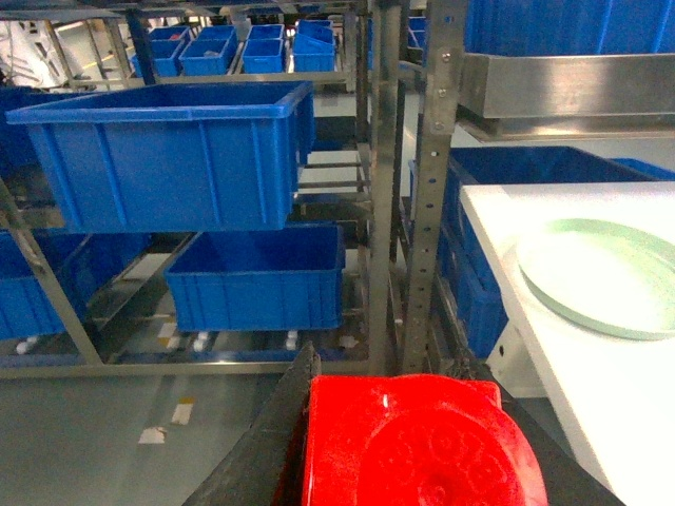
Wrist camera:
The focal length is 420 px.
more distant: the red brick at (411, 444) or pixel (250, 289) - pixel (250, 289)
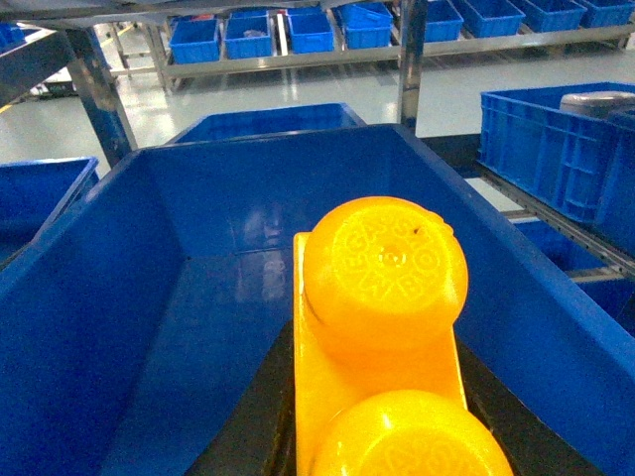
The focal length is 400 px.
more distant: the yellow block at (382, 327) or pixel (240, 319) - pixel (240, 319)
